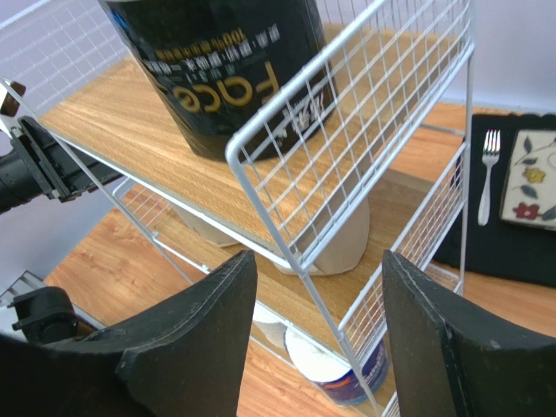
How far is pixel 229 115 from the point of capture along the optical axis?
0.219 meters

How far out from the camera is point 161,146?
27.2 cm

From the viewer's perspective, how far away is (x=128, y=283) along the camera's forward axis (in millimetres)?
792

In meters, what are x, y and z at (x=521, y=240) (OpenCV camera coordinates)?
(0.362, 0.048, 0.554)

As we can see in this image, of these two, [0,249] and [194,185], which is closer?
[194,185]

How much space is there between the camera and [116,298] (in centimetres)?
77.8

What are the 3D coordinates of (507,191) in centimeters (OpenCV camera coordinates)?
(37.1, -2.7, 60.5)

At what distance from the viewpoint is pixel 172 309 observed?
0.090 metres

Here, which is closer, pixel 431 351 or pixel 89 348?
pixel 89 348

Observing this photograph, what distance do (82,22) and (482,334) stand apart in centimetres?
40.5

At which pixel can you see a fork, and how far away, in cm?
(487, 175), 64.5 cm

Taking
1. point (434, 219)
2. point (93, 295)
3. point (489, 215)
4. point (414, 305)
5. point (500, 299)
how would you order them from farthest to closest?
1. point (93, 295)
2. point (489, 215)
3. point (500, 299)
4. point (434, 219)
5. point (414, 305)

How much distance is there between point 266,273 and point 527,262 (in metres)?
0.402

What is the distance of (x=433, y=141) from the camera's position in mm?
751

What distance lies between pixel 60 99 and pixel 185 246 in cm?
18.9

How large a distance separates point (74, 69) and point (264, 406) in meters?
0.469

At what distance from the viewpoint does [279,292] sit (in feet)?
1.147

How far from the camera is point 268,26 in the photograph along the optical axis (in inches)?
7.69
